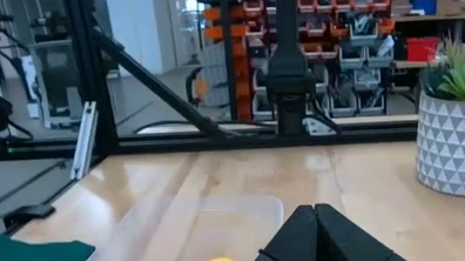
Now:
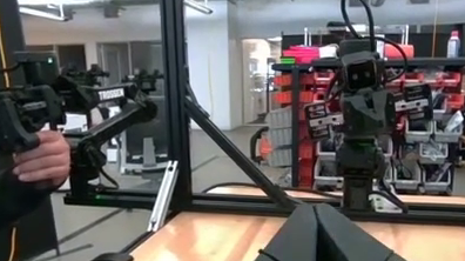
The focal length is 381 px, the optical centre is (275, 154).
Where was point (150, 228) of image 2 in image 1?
[74, 176]
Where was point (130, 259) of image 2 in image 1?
[52, 209]
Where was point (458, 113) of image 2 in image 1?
[389, 38]
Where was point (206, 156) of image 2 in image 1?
[139, 104]
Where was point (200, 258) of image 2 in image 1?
[131, 199]
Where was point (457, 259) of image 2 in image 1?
[389, 172]
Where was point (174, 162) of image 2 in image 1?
[92, 103]
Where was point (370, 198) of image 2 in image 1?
[304, 122]
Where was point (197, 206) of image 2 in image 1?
[125, 148]
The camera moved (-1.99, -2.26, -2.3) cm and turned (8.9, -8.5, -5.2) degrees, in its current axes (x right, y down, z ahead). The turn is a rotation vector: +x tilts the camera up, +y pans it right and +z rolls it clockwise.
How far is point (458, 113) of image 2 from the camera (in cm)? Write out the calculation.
In image 1: (389, 38)
Lens distortion: small
Corrected for the turn = (389, 38) rotated by (-8.9, 8.5, 5.2) degrees = (457, 109)
Disparity in y = 109 − 113 = -4 px, too small to triangulate
Estimated depth ≈ 203.6 cm
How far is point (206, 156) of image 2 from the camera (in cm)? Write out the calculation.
In image 1: (139, 104)
Lens distortion: small
Corrected for the turn = (139, 104) rotated by (-8.9, 8.5, 5.2) degrees = (203, 155)
Disparity in x = 203 − 206 = -3 px, too small to triangulate
Estimated depth ≈ 381.4 cm
